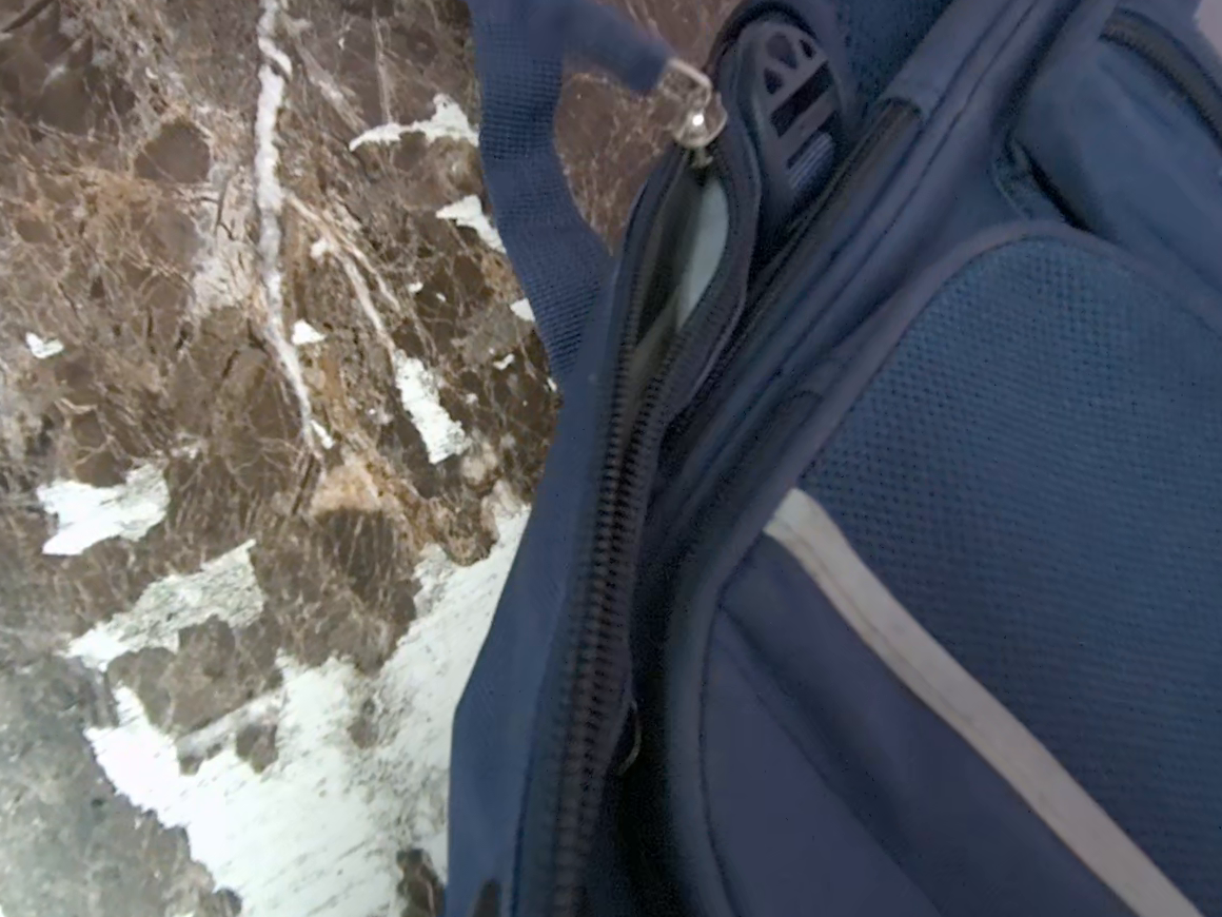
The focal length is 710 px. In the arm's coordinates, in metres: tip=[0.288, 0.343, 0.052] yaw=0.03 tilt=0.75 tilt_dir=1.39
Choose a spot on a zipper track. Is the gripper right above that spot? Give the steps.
Zipper track: at (1129, 27)
Going straight down, the gripper lands at: (513, 876)
Gap right in the image ≈ 0.139 m
Gap up in the image ≈ 0.153 m
Image right, in the arm's axes = (cos(yaw), sin(yaw)) = (cos(0.03), sin(0.03)) = (1.000, 0.030)
Image up, in the arm's axes = (-sin(yaw), cos(yaw)) = (-0.030, 1.000)
Move = gap right · image right + gap up · image up = 0.139 · (1.000, 0.030) + 0.153 · (-0.030, 1.000) = (0.134, 0.157) m
Goal = tip + move = (0.288, 0.343) + (0.134, 0.157) = (0.422, 0.500) m
Length of the move = √(0.134² + 0.157²) = 0.206 m
Lined up (within 0.02 m)? 0.206 ≥ 0.02, so no
